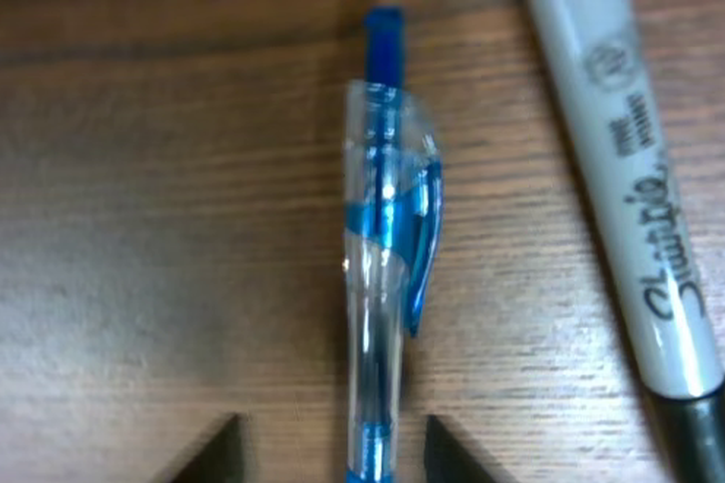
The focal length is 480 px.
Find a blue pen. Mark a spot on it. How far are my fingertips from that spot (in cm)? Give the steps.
Where the fingertips would meet: at (335, 436), depth ≈ 9.5 cm
Blue pen: at (391, 151), depth ≈ 7.5 cm
Ahead = object depth - fingertip depth = 7.5 - 9.5 = -2.0 cm
Right of the fingertips ≈ 0.9 cm
Down from the fingertips ≈ -5.2 cm
Straight-line distance = √(ahead² + right² + down²) = √((-2.0)² + 0.9² + (-5.2)²) = 5.6 cm
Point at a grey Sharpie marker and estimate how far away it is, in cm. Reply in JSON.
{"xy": [589, 37], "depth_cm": 6.3}
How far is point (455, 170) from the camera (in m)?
0.082
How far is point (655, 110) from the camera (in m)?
0.067
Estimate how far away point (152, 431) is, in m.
0.116
